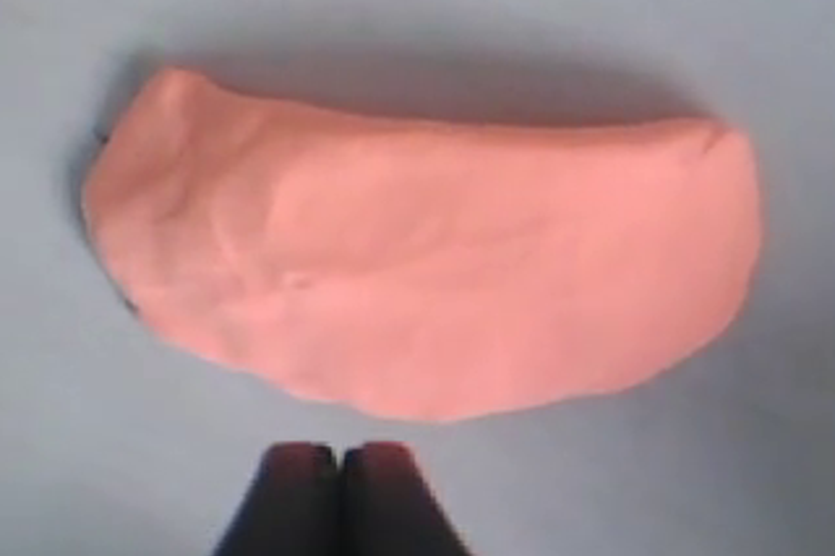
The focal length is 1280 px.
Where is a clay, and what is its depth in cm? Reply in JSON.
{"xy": [403, 270], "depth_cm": 16.9}
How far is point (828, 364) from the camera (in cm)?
17.3
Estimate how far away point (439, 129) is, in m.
0.166
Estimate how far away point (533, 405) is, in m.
0.180
